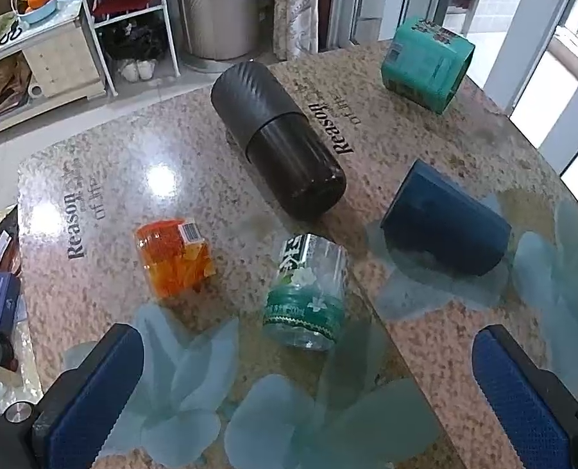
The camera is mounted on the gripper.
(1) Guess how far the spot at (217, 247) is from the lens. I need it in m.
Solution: Around 0.378 metres.
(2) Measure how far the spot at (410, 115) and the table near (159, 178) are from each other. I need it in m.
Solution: 0.316 metres or so.
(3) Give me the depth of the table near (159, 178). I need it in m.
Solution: Estimated at 0.417 metres.
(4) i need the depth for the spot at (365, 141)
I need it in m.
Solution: Approximately 0.447 metres.
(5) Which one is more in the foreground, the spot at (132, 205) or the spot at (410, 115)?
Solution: Going with the spot at (132, 205).
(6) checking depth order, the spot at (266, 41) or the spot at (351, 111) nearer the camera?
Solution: Closer: the spot at (351, 111)
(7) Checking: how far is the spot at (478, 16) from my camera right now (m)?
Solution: The spot at (478, 16) sits about 1.622 metres away.
